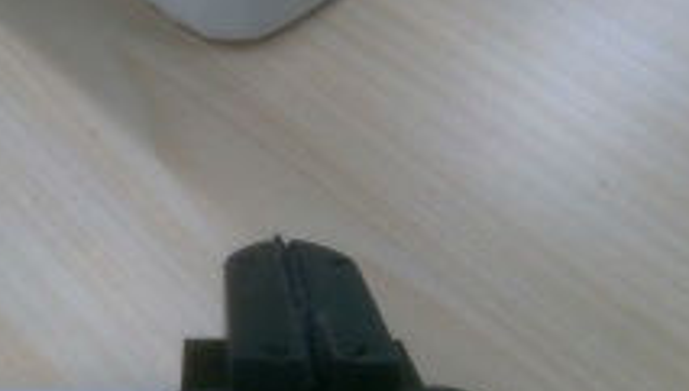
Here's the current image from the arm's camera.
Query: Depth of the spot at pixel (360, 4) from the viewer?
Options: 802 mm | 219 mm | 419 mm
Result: 219 mm
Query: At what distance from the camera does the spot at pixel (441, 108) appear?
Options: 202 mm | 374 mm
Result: 202 mm
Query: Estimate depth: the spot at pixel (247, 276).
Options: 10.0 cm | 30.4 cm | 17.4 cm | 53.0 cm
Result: 10.0 cm
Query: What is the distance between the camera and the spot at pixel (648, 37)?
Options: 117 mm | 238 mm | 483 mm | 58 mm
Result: 238 mm
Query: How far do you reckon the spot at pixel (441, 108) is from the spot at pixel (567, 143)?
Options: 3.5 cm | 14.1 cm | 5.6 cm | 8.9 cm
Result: 3.5 cm
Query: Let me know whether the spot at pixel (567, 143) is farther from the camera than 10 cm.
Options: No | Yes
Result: Yes
